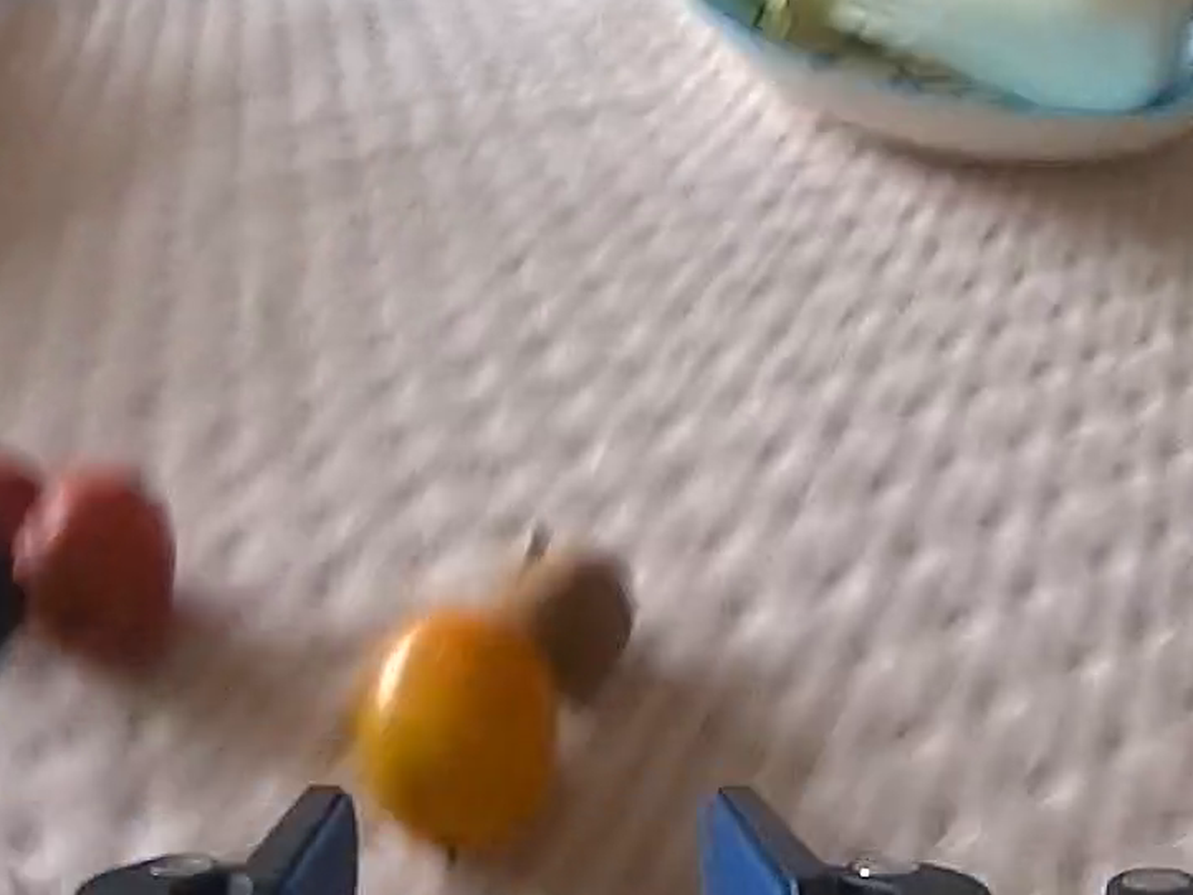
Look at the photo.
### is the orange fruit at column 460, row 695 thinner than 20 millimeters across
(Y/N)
N.

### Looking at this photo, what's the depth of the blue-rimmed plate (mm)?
359

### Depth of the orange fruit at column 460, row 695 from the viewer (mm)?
184

